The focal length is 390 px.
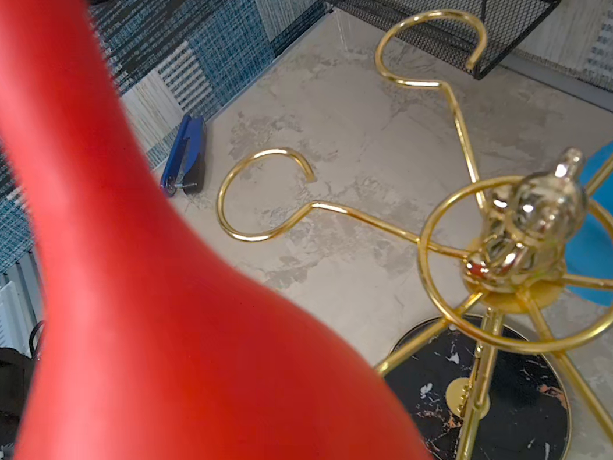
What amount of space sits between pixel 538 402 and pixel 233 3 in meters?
0.682

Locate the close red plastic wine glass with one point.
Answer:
(181, 388)

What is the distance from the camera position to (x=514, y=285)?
0.506 ft

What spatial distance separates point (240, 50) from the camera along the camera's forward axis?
74.3 centimetres

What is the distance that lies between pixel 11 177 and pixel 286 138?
45.7cm

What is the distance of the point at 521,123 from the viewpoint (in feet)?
1.751

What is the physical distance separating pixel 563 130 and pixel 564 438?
32.4 cm

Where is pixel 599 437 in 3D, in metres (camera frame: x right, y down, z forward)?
(0.245, 0.167, 0.368)

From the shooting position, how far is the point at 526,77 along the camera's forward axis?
56.5 centimetres

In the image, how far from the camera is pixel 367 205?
53.2 cm

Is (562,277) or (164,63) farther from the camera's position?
(164,63)

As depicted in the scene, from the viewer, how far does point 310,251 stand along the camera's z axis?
0.521 meters

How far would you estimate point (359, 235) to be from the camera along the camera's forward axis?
51.5 cm

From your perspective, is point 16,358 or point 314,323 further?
point 16,358

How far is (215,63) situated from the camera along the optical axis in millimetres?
723

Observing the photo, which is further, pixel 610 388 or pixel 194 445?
pixel 610 388

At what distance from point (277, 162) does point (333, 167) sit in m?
0.089

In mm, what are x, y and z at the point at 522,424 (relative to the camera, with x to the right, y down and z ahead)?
(184, 160, 367)
